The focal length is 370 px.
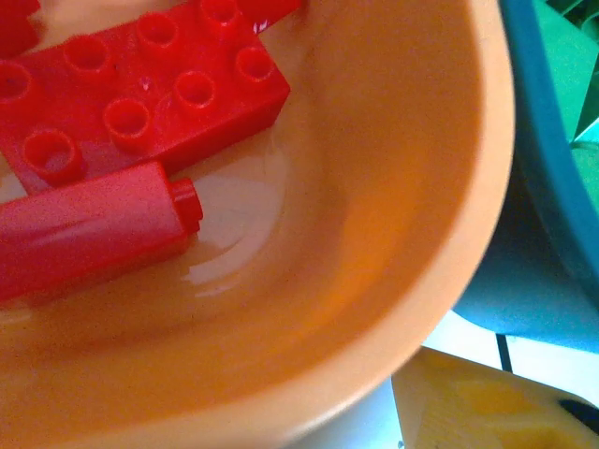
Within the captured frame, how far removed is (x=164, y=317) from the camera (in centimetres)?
9.2

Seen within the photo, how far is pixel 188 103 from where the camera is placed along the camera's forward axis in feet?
0.271

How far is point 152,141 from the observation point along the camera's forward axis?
82 mm

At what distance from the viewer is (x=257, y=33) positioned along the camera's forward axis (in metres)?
0.105

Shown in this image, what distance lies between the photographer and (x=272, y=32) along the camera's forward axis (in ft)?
0.374

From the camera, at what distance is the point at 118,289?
3.58 inches

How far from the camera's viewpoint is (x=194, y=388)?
41mm

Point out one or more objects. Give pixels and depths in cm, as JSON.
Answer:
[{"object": "orange container", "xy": [374, 235], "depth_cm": 6.3}]

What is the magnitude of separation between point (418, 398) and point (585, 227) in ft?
0.149

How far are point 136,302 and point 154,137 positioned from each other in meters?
0.041

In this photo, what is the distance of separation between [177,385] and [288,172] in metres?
0.074

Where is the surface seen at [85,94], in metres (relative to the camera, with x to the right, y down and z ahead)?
(-0.046, -0.029, 0.080)

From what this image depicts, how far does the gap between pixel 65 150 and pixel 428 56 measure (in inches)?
2.85

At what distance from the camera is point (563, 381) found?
0.406 ft

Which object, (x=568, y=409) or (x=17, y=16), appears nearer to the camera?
(x=568, y=409)

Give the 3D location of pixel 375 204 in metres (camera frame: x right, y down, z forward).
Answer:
(0.015, -0.004, 0.071)

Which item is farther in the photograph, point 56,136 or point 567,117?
point 567,117
